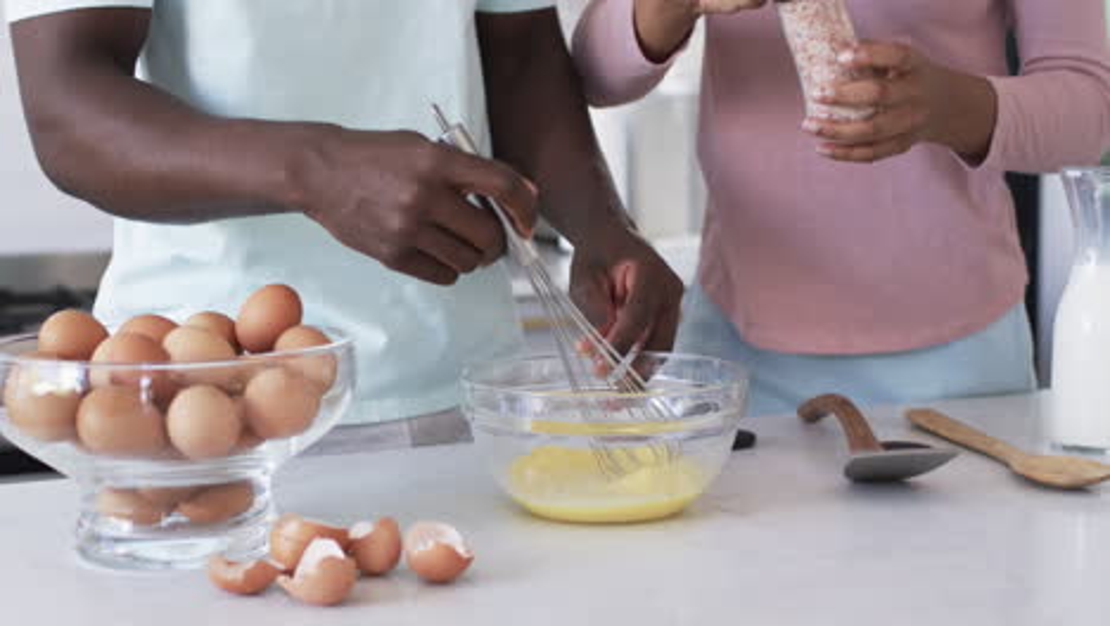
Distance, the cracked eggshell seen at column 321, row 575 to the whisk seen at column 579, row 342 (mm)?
327
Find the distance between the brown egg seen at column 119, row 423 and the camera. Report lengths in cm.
132.1
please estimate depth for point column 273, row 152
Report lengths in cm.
146.9
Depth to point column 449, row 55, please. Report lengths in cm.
176.1
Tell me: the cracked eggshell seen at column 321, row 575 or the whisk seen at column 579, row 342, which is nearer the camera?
cracked eggshell
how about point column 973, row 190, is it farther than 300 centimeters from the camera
No
